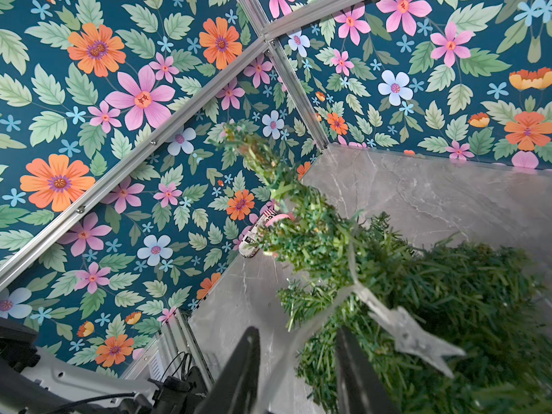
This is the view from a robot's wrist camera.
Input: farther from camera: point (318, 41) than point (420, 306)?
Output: yes
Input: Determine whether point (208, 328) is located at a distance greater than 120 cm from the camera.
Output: no
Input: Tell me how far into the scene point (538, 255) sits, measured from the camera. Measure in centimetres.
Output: 38.1 cm
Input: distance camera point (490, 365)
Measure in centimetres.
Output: 14.0 cm
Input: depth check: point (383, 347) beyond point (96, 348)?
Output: no
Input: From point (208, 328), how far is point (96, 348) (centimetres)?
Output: 31.0 cm
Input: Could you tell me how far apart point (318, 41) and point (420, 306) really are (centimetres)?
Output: 67.1 cm
